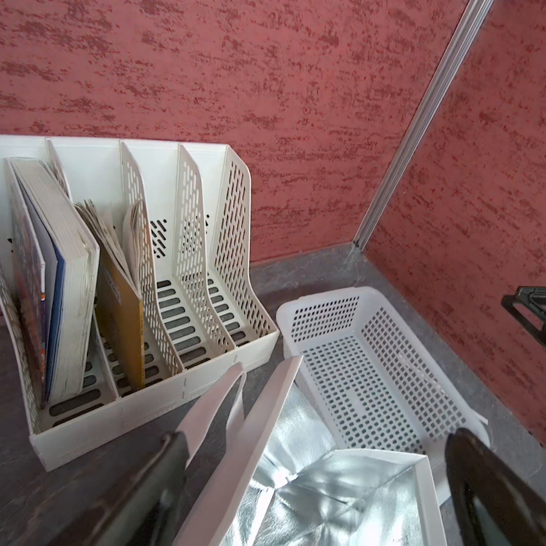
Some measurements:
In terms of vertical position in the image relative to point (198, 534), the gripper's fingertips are further up.
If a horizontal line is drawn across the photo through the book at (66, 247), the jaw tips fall below it.
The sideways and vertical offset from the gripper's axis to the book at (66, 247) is 25.2 centimetres left and 3.2 centimetres down.
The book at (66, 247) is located 33.8 centimetres from the end effector's fingertips.
